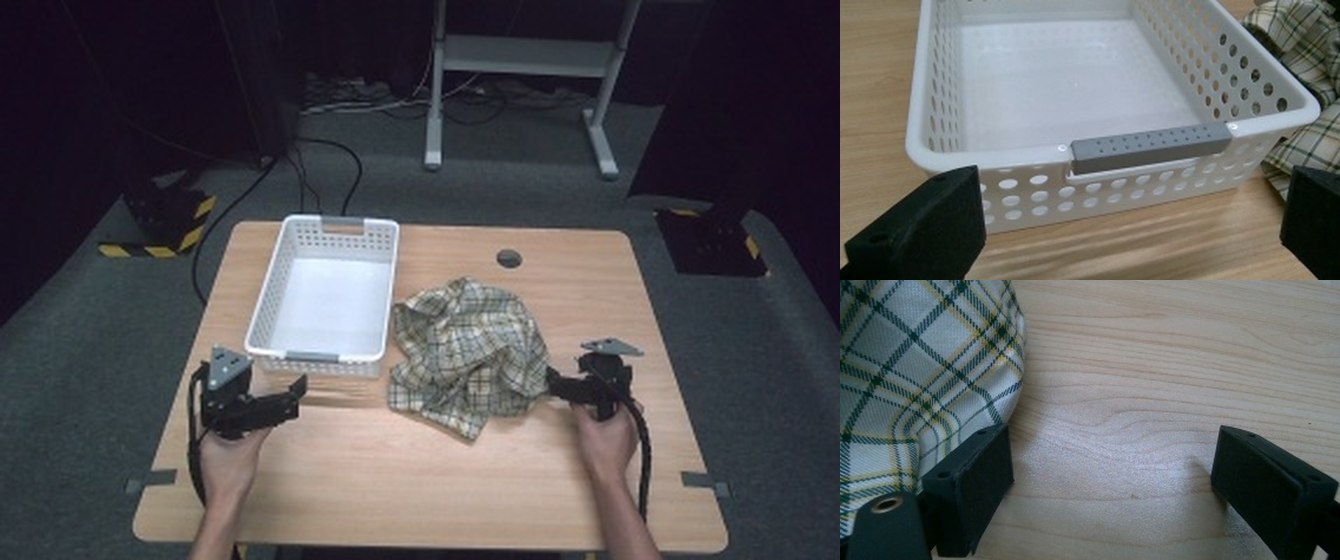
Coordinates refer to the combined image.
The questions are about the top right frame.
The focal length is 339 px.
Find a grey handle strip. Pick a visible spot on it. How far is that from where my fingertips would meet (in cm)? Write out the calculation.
Where the fingertips would meet: at (1127, 184), depth ≈ 11.4 cm
Grey handle strip: at (1150, 145), depth ≈ 15.3 cm
Forward = object depth − fingertip depth = 15.3 − 11.4 = 3.9 cm
Right of the fingertips ≈ 1.4 cm
Down from the fingertips ≈ -1.5 cm
Straight-line distance = √(forward² + right² + down²) = √(3.9² + 1.4² + (-1.5)²) = 4.4 cm
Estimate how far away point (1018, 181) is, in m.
0.17
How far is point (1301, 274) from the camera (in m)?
0.21
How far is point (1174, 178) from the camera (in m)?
0.21
